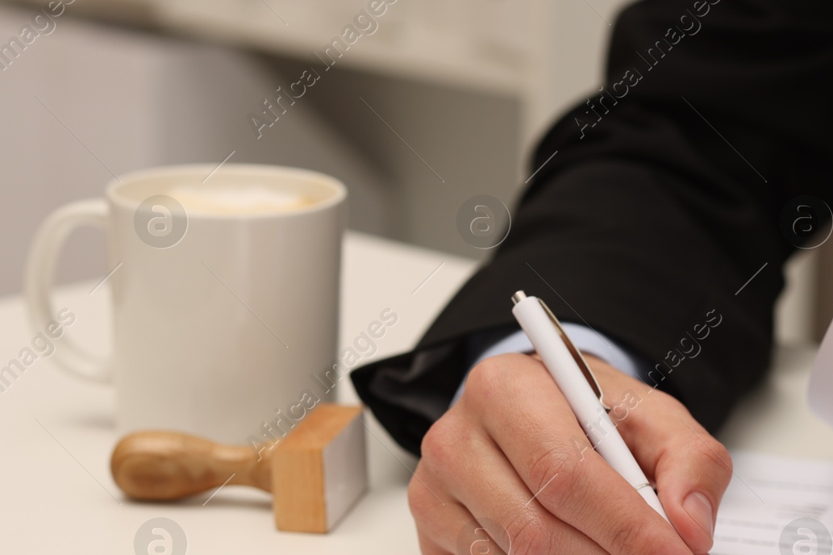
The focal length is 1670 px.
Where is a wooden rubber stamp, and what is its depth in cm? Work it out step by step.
Position in the image: (277, 469)
Edge pixels: (113, 465), (365, 469)
Span in the image = sqrt((365 - 113)**2 + (469 - 465)**2) = 252 px
Physical span ~ 8.2 cm
Depth = focal length * physical span / span in the image = 1670 * 8.2 / 252 = 54.3 cm
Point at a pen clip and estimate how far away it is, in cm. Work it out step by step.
Position in the image: (576, 355)
Edge pixels: (539, 298), (606, 409)
Span in the image = sqrt((606 - 539)**2 + (409 - 298)**2) = 130 px
Physical span ~ 3.9 cm
Depth = focal length * physical span / span in the image = 1670 * 3.9 / 130 = 50.1 cm
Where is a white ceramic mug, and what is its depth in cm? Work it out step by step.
Position in the image: (206, 294)
Edge pixels: (55, 353), (339, 250)
Span in the image = sqrt((339 - 55)**2 + (353 - 250)**2) = 302 px
Physical span ~ 10.2 cm
Depth = focal length * physical span / span in the image = 1670 * 10.2 / 302 = 56.4 cm
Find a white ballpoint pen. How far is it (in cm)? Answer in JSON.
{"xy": [597, 418], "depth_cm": 48.8}
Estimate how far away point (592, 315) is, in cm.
57.3
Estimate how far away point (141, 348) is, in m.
0.56
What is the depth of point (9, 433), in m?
0.59
